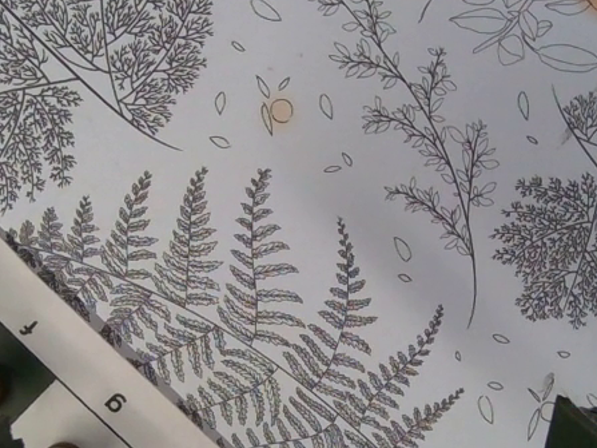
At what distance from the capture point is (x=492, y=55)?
18.4 centimetres

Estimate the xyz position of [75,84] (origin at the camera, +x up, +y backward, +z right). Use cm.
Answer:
(4.4, -18.1, -7.1)

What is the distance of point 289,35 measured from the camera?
7.18 inches

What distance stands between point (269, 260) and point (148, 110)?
61 mm

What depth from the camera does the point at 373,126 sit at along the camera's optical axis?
18.4 centimetres

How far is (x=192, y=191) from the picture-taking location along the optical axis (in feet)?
0.60

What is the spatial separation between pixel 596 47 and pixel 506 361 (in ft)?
0.34

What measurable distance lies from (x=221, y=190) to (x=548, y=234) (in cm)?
10.6

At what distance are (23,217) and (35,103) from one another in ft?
0.12

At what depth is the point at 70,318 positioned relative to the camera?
7.13 inches

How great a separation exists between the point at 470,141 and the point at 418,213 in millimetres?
28

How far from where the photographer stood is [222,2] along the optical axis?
7.15 inches

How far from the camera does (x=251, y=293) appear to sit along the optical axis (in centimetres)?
18.4

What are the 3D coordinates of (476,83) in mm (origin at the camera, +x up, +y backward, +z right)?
(44, -184, 56)

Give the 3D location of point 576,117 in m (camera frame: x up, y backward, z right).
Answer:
(0.034, -0.185, 0.089)

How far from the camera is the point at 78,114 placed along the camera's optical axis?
18.1 cm

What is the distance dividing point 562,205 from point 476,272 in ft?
0.12

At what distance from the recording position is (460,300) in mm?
186
